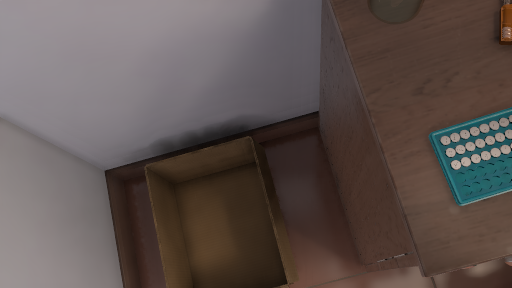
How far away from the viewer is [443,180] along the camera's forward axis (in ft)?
1.857

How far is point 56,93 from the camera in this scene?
2.904ft

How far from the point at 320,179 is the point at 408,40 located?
807mm

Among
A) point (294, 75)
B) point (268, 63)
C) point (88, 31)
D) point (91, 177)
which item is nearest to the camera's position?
point (88, 31)

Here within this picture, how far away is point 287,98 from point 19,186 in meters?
0.635

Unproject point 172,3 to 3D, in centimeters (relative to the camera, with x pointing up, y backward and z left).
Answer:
(21.2, -71.7, 12.6)

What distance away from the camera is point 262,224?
4.495 feet

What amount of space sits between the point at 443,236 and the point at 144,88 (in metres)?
0.636

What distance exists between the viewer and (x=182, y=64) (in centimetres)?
90.0

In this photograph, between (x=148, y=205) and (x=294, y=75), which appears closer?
(x=294, y=75)

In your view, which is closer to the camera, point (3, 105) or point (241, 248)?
point (3, 105)

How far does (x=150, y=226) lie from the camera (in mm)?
1412

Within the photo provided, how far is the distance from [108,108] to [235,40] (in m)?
0.323

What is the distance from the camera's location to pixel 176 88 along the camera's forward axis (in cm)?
98.9

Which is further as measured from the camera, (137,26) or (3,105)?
(3,105)

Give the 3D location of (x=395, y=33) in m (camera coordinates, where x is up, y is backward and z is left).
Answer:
(0.145, -0.624, -0.183)

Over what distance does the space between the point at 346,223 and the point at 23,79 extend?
0.908m

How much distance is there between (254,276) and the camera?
4.375 feet

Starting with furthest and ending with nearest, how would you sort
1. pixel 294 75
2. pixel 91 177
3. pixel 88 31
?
pixel 91 177, pixel 294 75, pixel 88 31

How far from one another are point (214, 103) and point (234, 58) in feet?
0.670

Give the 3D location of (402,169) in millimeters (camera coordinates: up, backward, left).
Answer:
(-31, -575, -177)

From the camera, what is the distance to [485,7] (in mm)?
619

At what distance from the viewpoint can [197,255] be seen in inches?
53.86
